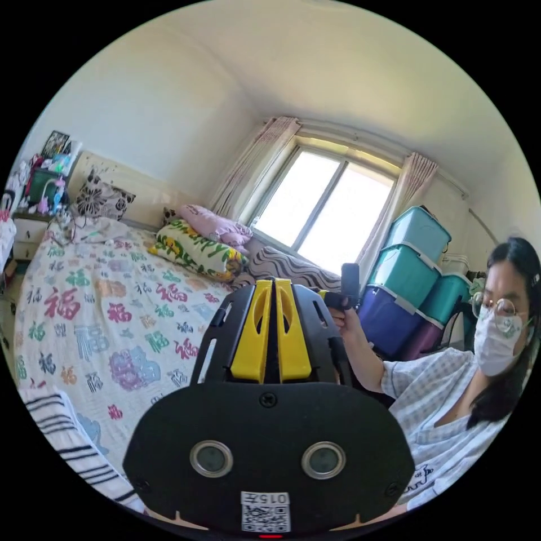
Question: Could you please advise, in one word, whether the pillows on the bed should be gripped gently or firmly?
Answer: Gently

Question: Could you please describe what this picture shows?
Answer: A fisheye view of a bedroom shows a black and yellow gripper in front, a bed with a colourful patterned cover, a bright window, stacked storage bins and a person wearing glasses and a face mask.

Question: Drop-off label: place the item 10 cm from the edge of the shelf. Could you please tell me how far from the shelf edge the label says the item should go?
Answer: 10 cm

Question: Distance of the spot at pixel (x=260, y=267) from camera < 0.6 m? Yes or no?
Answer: no

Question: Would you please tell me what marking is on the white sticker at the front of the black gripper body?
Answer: A QR code with printed characters

